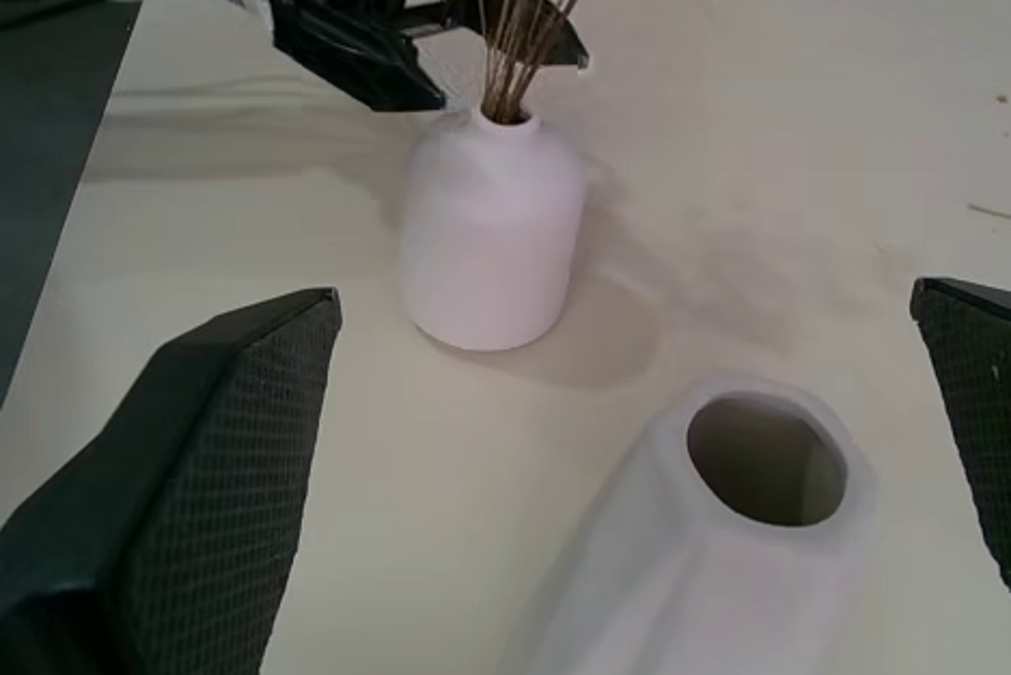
the short rounded white vase seen at (494, 193) aperture needed - 67mm
the short rounded white vase seen at (494, 193) depth value - 309mm
